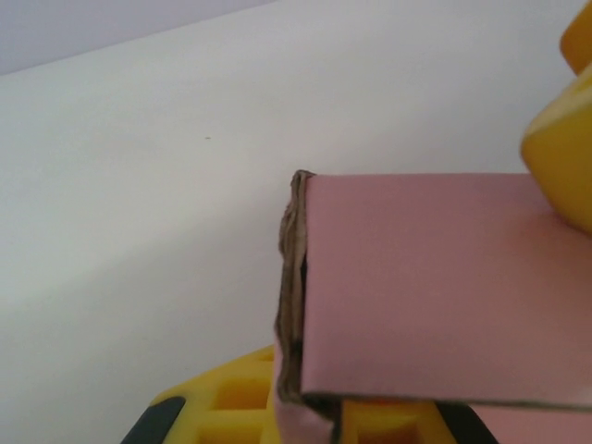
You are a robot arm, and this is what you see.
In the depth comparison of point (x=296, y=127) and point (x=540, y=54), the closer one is point (x=296, y=127).
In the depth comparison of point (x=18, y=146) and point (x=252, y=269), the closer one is point (x=252, y=269).
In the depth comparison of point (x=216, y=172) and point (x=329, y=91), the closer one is point (x=216, y=172).
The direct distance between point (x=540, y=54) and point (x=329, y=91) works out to 178 mm.
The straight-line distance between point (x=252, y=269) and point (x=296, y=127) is 117 mm.
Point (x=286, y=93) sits 277 mm from the camera.
